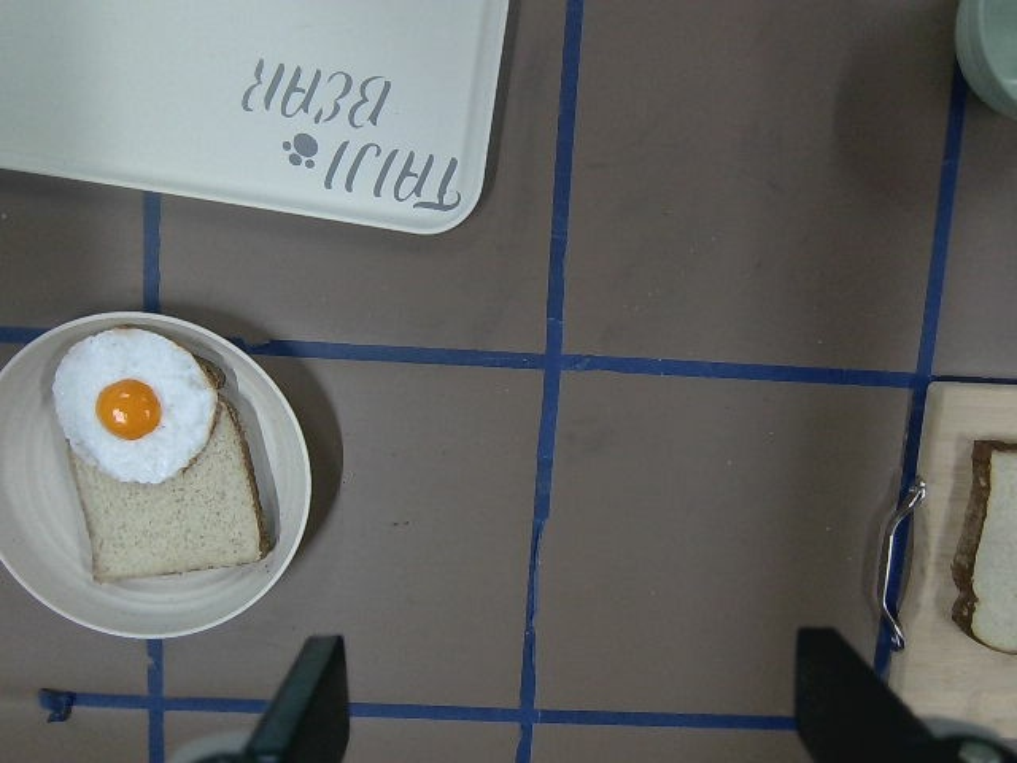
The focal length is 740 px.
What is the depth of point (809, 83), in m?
0.442
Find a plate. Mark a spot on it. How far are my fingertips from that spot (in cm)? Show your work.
Where the fingertips would meet: pixel (566, 647), depth ≈ 16.0 cm
Plate: pixel (43, 539), depth ≈ 45.8 cm
Ahead = object depth - fingertip depth = 45.8 - 16.0 = 29.8 cm
Right of the fingertips ≈ -30.3 cm
Down from the fingertips ≈ 4.1 cm
Distance = sqrt(ahead^2 + right^2 + down^2) = sqrt(29.8^2 + (-30.3)^2 + 4.1^2) = 42.7 cm
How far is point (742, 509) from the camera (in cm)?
47.9
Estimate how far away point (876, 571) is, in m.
0.489
